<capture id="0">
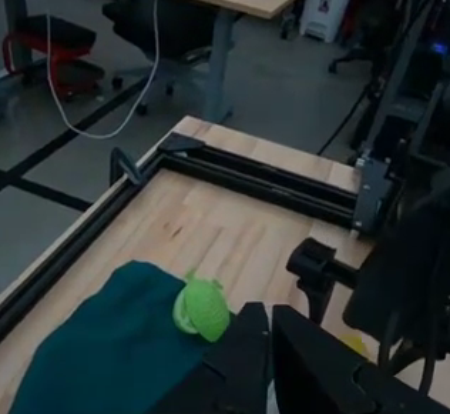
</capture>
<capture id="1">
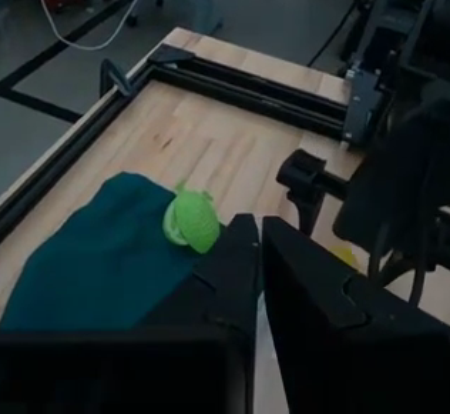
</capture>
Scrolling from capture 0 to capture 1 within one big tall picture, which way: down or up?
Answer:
down
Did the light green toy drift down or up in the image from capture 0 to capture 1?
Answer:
up
